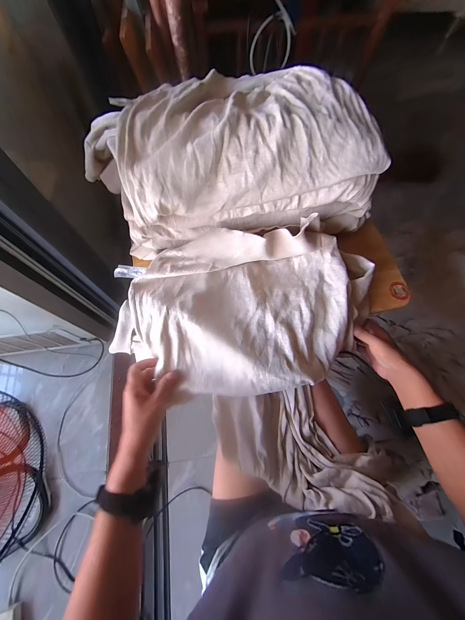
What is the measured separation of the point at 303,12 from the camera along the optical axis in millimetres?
1006

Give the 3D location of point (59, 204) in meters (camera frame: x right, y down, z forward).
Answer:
(-0.600, -0.366, 0.829)

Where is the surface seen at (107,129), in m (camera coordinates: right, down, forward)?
(-0.210, -0.305, 0.404)

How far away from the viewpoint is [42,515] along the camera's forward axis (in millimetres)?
732

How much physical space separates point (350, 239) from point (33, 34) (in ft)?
3.204

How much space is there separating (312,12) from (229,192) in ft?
4.423

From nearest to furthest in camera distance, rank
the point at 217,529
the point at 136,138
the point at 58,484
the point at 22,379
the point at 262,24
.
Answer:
the point at 136,138 < the point at 217,529 < the point at 262,24 < the point at 58,484 < the point at 22,379

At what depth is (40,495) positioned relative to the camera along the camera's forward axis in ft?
2.430

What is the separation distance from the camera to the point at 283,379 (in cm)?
39.3

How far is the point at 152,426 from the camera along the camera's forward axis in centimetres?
33.9

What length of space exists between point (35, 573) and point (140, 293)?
92.6cm

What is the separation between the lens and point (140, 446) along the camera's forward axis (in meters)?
0.323

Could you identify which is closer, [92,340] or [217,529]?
[217,529]

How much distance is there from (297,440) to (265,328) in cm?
19.8

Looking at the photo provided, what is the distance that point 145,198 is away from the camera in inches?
14.90

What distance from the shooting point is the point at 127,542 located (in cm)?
29.4

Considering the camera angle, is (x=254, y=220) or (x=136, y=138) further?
(x=254, y=220)

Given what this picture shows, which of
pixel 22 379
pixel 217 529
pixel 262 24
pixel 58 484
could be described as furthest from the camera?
pixel 22 379

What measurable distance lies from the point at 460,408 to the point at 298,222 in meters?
0.758

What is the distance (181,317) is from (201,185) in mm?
217

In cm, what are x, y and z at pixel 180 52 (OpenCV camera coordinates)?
(-14.4, -71.6, 66.7)

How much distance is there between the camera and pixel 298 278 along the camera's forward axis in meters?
0.464
